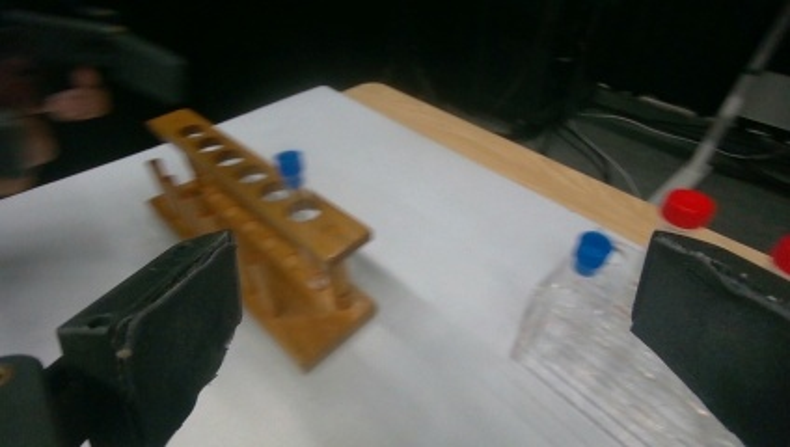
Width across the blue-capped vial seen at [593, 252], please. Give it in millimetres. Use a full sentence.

A gripper closing on the blue-capped vial seen at [593, 252] needs an opening of about 21 millimetres.

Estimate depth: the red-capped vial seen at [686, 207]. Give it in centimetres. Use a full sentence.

The red-capped vial seen at [686, 207] sits 19.6 centimetres from the camera.

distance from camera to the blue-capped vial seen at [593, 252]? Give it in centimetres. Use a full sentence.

The blue-capped vial seen at [593, 252] has a depth from the camera of 19.1 centimetres.

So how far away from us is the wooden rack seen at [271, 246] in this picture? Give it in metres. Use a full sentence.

Looking through the camera, the wooden rack seen at [271, 246] is about 0.334 metres away.

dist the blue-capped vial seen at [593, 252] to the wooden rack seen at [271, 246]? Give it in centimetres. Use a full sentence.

As the crow flies, the blue-capped vial seen at [593, 252] to the wooden rack seen at [271, 246] is 24.3 centimetres.

